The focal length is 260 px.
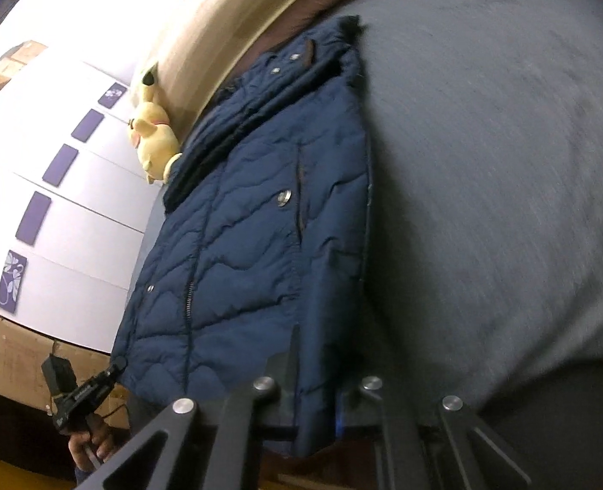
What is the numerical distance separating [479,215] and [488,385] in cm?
8.4

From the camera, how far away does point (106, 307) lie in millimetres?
1145

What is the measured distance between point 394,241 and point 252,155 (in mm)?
184

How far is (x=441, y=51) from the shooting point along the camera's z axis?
0.17 meters

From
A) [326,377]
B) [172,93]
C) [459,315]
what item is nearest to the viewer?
[326,377]

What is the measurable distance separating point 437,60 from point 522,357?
24.2cm

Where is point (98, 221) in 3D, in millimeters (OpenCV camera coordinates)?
(-1236, -156, 1238)

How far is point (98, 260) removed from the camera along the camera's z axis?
1180 millimetres

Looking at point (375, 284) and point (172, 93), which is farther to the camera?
point (172, 93)

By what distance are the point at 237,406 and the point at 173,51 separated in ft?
3.17

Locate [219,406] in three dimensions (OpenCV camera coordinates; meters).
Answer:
(-0.026, 0.050, 0.068)

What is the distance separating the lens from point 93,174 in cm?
126.5

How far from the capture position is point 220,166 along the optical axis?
1.151ft

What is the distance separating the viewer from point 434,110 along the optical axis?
0.519 ft

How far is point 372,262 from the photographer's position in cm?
15.0

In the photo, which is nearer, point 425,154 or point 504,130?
point 504,130

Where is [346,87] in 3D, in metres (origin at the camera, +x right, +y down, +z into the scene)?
(0.041, -0.148, 0.212)

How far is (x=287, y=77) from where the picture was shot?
0.28 meters

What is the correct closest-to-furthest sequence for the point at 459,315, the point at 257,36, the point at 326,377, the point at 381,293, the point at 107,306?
the point at 326,377 → the point at 459,315 → the point at 381,293 → the point at 257,36 → the point at 107,306

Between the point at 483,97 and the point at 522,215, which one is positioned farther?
the point at 483,97

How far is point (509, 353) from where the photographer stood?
0.08 m

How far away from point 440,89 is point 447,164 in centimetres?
8.2

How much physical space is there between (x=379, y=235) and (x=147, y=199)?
5.951 feet
